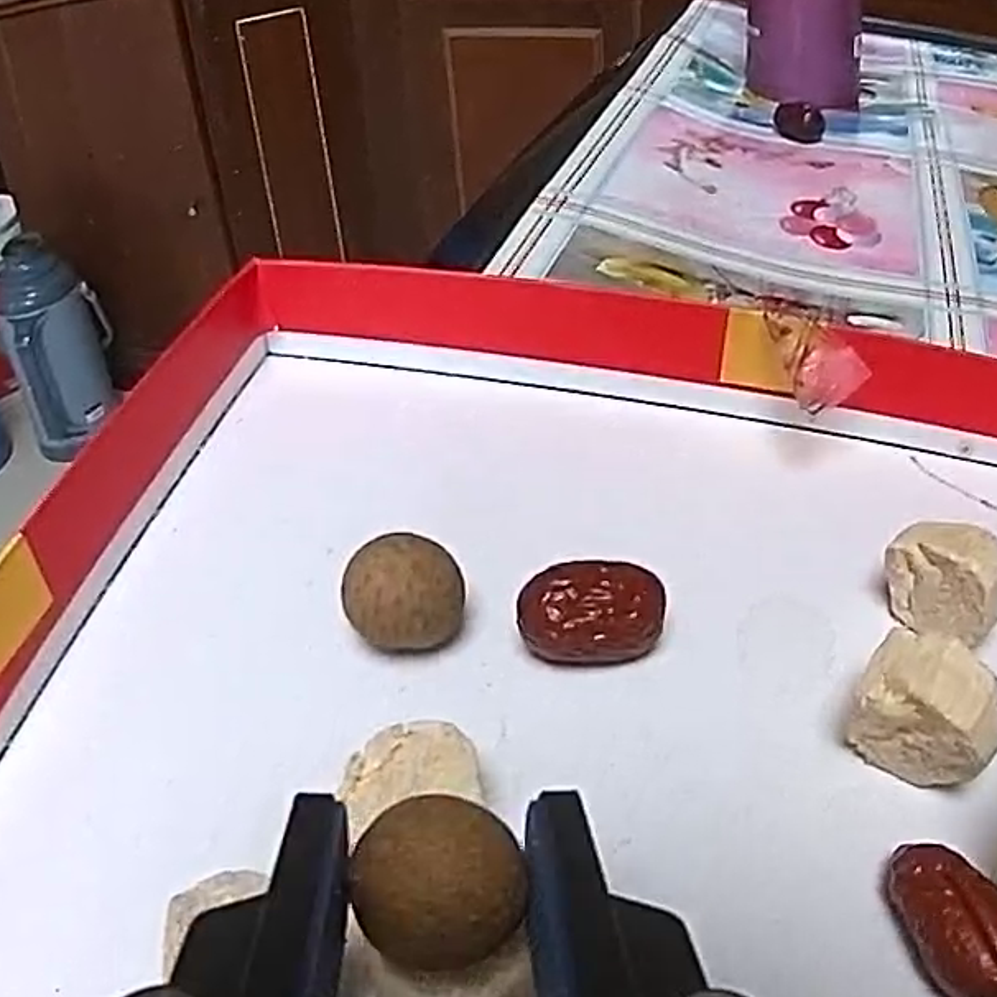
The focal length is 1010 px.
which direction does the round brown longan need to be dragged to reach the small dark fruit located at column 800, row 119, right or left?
right

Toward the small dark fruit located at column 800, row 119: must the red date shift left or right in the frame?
right

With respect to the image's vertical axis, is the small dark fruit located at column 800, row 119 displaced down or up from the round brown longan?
up

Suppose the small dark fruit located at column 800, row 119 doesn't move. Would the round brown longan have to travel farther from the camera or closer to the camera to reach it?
farther

